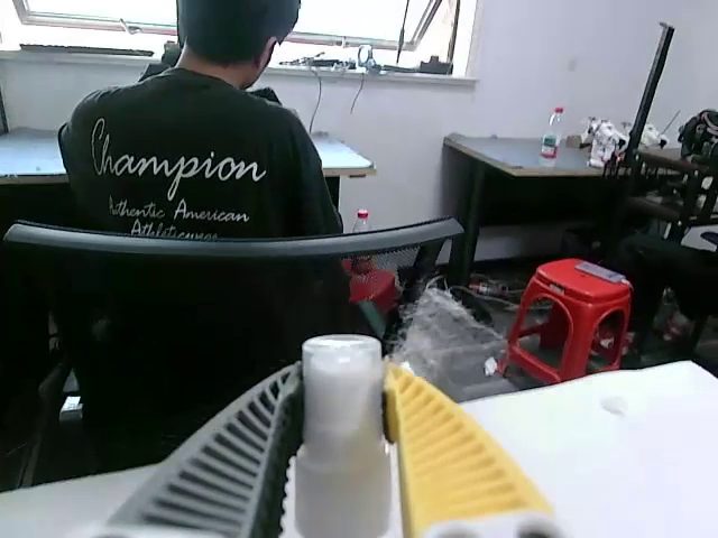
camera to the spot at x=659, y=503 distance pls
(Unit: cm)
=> 46.5
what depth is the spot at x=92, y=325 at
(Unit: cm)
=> 61.1
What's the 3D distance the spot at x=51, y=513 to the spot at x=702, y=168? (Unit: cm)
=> 180.0
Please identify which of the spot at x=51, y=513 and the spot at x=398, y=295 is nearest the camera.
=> spot at x=51, y=513
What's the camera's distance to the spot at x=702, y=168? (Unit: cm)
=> 154.8
